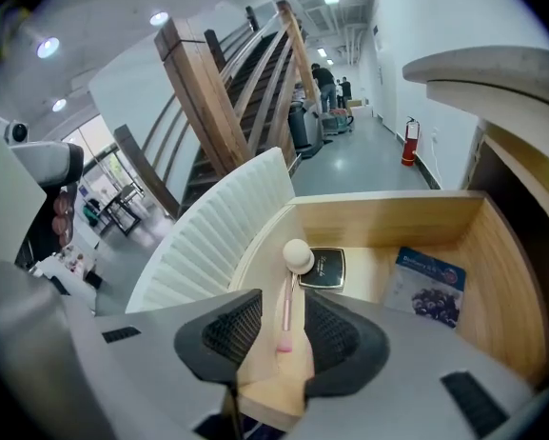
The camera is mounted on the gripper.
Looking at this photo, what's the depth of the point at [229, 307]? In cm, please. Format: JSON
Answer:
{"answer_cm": 7.2}
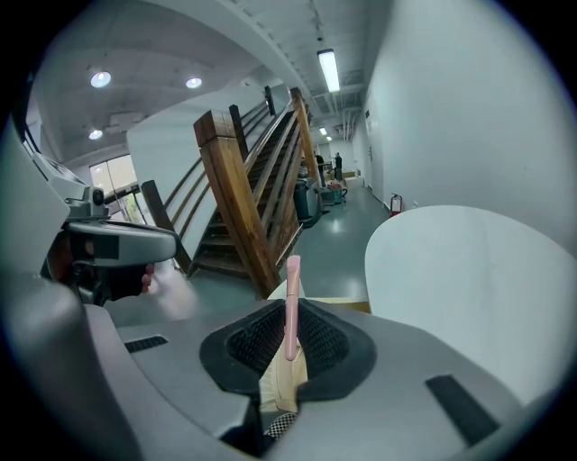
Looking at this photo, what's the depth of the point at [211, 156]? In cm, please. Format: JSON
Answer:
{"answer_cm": 59.4}
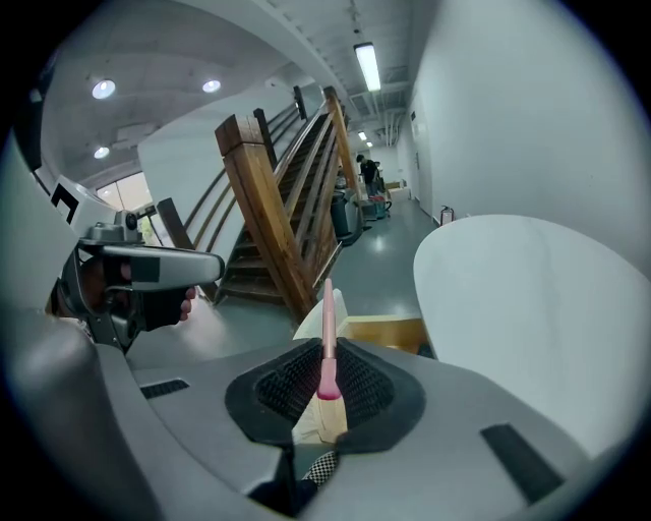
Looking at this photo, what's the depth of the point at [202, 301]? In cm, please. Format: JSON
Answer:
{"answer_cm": 178.6}
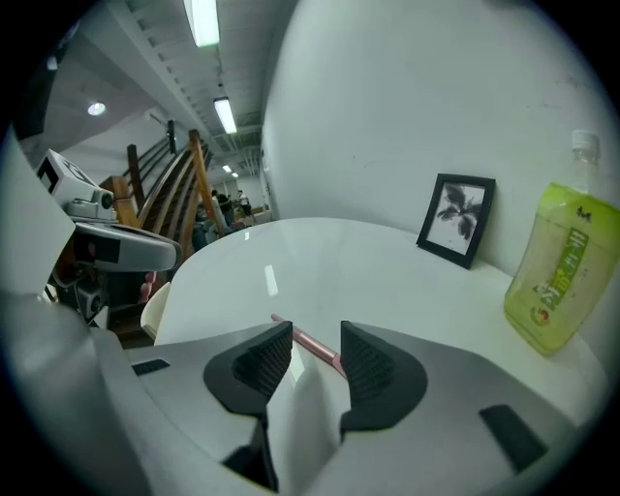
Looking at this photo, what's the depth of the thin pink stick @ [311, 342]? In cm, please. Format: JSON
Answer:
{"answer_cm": 12.6}
